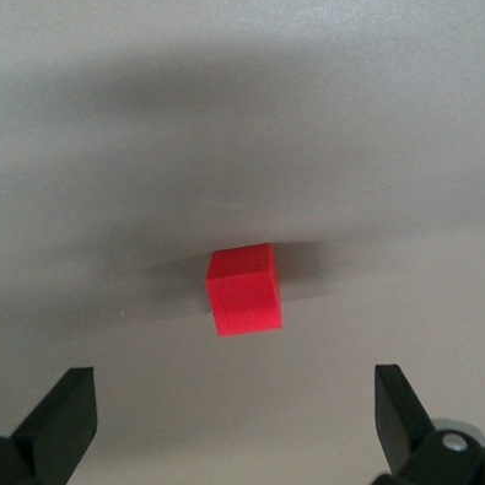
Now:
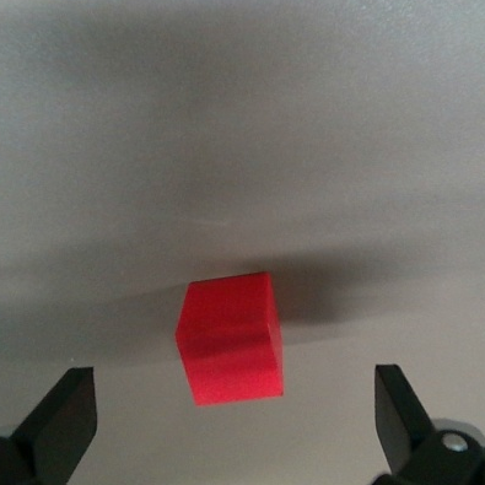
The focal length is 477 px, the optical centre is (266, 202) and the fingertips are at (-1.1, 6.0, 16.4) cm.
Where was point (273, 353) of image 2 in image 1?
[275, 299]
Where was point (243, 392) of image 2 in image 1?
[254, 326]
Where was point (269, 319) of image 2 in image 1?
[273, 277]
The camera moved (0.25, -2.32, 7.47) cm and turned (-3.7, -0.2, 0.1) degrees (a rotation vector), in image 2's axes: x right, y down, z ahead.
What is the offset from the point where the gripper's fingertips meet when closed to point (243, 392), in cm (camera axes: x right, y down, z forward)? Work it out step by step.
Match in image 1: (254, 326)
Lens distortion: small
Without the rotation = (254, 326) rotated by (3.7, 0.2, -0.1) degrees = (256, 294)
Shift in y = 294 − 392 = -98 px
Pixels from centre = 294 − 202 = 92 px
Depth = (focal length × move down − pixels from centre × move ahead) / shift = (477 × (-2.32) − 92 × 7.47) / (-98) = (-1106.64 − 687.24) / (-98) = -1793.88 / (-98) = 18.3 cm
Right of the camera = (x − centre x) × depth / focal length = (243 − 266) × 18.3 / 477 = -0.9 cm
Down from the camera = (y − centre y) × depth / focal length = (392 − 202) × 18.3 / 477 = 7.3 cm
From the fingertips = (right, down, depth) − fingertips = (-0.9, 7.3, 18.3) − (-1.1, 6.0, 16.4) = (0.2, 1.3, 1.9) cm
Between the fingers? no
